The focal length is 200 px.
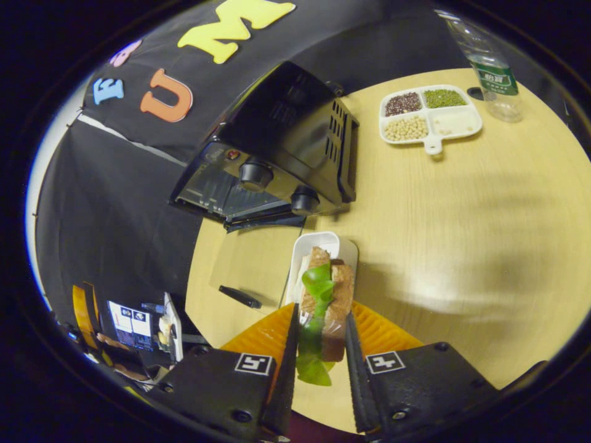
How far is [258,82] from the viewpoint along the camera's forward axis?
0.603 feet

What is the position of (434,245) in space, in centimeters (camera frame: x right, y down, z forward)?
(13.7, 2.7, 16.0)

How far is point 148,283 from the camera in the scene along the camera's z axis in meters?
0.99

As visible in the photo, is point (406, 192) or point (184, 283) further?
point (184, 283)

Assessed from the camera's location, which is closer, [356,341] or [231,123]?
[356,341]

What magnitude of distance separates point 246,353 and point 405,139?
29.5 centimetres

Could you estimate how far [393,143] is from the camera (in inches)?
9.56

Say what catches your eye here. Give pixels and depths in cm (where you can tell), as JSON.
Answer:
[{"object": "table", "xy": [471, 245], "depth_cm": 13.0}, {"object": "white dish", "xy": [308, 243]}]

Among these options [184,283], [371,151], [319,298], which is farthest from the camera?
[184,283]

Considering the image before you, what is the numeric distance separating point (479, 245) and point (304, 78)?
33.4 centimetres

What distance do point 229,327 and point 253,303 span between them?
21.1 centimetres

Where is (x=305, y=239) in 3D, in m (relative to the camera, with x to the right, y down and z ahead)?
(0.013, 0.026, 0.250)

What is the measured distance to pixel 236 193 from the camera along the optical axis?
502 millimetres

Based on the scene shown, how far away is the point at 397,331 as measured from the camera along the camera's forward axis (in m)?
0.08

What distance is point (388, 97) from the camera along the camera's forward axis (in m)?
0.26

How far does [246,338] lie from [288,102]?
0.26 meters

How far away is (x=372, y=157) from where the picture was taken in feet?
0.86

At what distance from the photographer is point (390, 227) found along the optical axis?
0.21 metres
